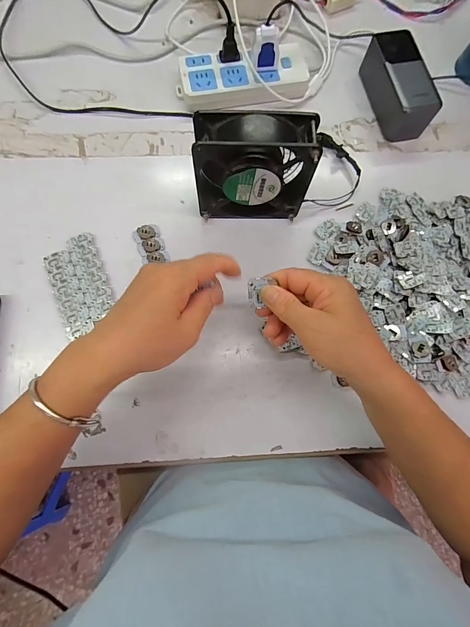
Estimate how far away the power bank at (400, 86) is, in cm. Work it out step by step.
Edges: (376, 33), (418, 137)
True size ≈ 14.9 cm
Size in the image = √((418 - 376)² + (137 - 33)²) = 112 px
Focal length ≈ 310 px
Depth = focal length × true size / size in the image = 310 × 14.9 / 112 = 41.2 cm
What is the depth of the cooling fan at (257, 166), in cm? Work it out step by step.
Edges: (191, 153), (322, 153)
True size ≈ 14.2 cm
Size in the image = 322 - 191 = 131 px
Depth = focal length × true size / size in the image = 310 × 14.2 / 131 = 33.6 cm
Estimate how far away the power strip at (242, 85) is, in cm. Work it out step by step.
Edges: (176, 89), (309, 73)
True size ≈ 18.0 cm
Size in the image = √((309 - 176)² + (89 - 73)²) = 134 px
Depth = focal length × true size / size in the image = 310 × 18.0 / 134 = 41.6 cm
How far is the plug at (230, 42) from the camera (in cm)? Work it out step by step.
Edges: (228, 23), (235, 62)
True size ≈ 5.1 cm
Size in the image = √((235 - 228)² + (62 - 23)²) = 40 px
Depth = focal length × true size / size in the image = 310 × 5.1 / 40 = 39.5 cm
